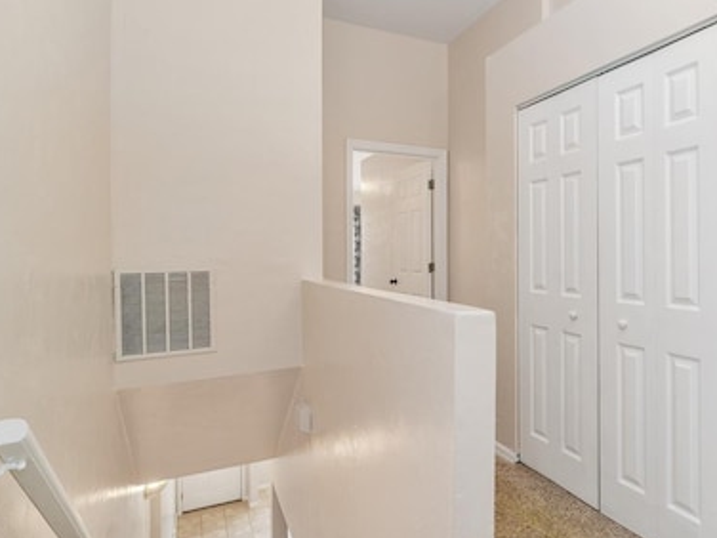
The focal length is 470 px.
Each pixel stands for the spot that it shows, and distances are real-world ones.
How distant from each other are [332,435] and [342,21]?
9.48ft

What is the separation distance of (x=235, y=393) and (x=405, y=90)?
248 centimetres

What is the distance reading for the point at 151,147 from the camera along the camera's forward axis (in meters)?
2.58

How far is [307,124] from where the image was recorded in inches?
111

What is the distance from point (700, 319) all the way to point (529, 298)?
97 centimetres

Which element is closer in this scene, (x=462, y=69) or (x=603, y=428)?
(x=603, y=428)

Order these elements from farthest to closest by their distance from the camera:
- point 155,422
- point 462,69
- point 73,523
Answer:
point 462,69 → point 155,422 → point 73,523

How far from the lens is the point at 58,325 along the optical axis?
167 centimetres

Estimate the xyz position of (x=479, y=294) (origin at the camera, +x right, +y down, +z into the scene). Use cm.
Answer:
(89, 18, 328)

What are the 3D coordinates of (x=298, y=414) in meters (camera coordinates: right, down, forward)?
(-0.30, 0.83, 2.86)

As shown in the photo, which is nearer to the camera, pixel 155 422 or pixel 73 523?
pixel 73 523

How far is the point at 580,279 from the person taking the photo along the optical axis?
82.2 inches

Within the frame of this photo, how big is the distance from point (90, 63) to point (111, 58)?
430mm

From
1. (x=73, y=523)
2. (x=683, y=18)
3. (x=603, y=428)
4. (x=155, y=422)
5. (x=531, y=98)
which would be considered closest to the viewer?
(x=73, y=523)

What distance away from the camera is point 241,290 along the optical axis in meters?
2.76

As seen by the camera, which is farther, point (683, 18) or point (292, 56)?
point (292, 56)

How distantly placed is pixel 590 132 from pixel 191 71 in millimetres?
2038

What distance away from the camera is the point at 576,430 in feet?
6.99

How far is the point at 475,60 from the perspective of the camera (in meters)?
3.35

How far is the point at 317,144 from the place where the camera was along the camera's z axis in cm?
283

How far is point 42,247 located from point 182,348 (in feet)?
4.14

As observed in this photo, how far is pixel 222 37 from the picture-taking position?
2663 millimetres

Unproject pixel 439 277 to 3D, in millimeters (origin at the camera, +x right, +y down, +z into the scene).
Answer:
(680, 62, 3699)
